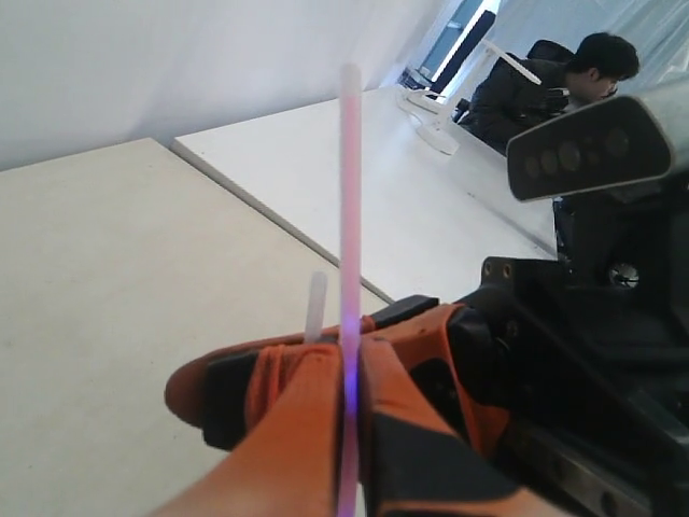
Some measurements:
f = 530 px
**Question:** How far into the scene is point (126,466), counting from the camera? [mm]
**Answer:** 377

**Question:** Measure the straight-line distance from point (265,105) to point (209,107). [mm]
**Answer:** 157

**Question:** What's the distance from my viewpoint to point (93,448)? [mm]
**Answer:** 374

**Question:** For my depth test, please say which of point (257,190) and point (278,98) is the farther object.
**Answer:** point (278,98)

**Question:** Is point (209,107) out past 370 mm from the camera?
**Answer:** Yes

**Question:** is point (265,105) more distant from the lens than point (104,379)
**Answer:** Yes

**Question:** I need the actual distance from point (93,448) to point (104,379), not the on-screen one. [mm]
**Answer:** 58

